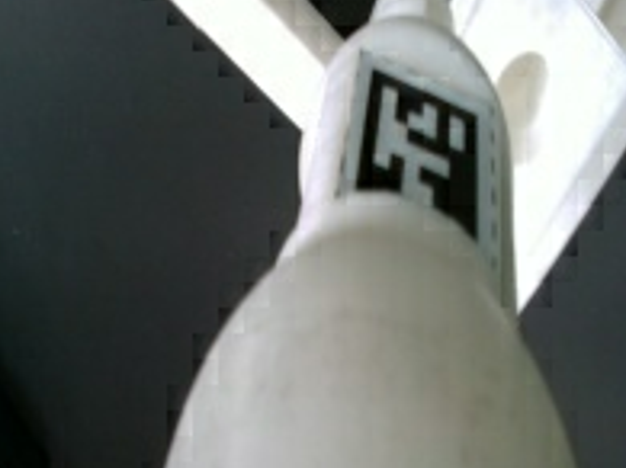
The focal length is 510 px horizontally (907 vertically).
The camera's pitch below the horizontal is 59 degrees.
